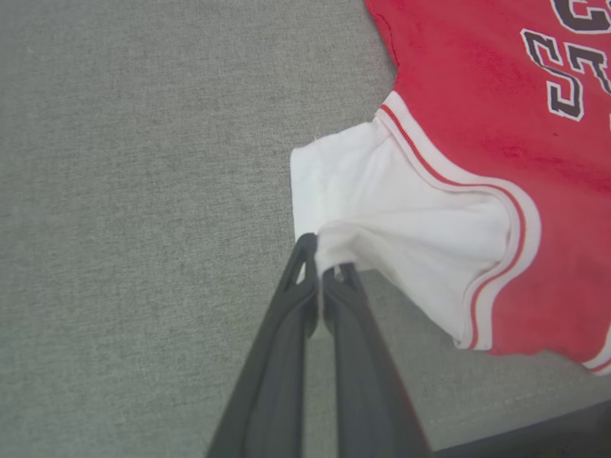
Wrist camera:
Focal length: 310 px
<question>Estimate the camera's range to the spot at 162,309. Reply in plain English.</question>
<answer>The z-distance from the camera to the spot at 162,309 is 15.2 centimetres.</answer>
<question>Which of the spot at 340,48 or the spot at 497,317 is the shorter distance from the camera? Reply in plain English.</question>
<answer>When the spot at 340,48 and the spot at 497,317 are compared by distance to the camera, the closer is the spot at 497,317.</answer>
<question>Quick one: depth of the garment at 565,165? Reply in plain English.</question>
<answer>The garment at 565,165 lies at roughly 15.5 centimetres from the camera.</answer>
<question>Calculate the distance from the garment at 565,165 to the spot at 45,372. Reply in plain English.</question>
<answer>The vector from the garment at 565,165 to the spot at 45,372 has a length of 28.1 centimetres.</answer>
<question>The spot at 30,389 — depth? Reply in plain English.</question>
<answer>The estimated depth of the spot at 30,389 from the camera is 14.8 centimetres.</answer>
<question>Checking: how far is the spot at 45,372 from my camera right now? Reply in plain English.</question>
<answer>The spot at 45,372 lies at roughly 14.9 centimetres from the camera.</answer>
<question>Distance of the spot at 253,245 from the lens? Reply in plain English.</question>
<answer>The camera sees the spot at 253,245 at a depth of 15.6 centimetres.</answer>
